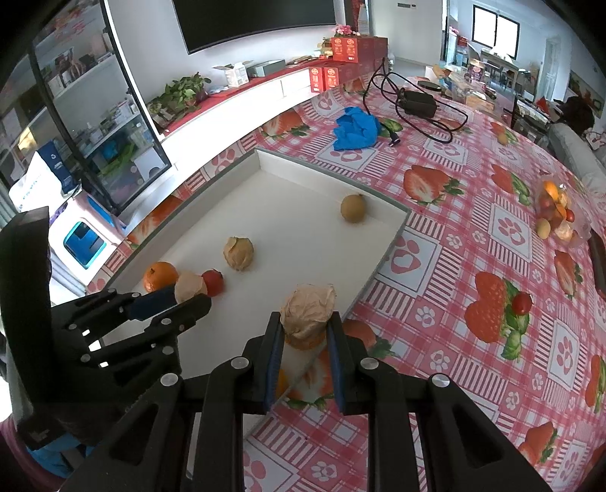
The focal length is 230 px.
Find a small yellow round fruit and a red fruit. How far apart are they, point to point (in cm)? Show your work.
Small yellow round fruit: at (354, 204), depth ≈ 21.9 cm
Red fruit: at (213, 279), depth ≈ 19.3 cm
Difference across the image ≈ 14.7 cm
Depth difference = 21.9 - 19.3 = 2.6 cm
Straight-line distance = sqrt(difference across the image^2 + depth difference^2) = sqrt(14.7^2 + 2.6^2) = 14.9 cm
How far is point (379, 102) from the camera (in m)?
0.41
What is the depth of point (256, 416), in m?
0.14
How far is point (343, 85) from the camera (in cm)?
39.6
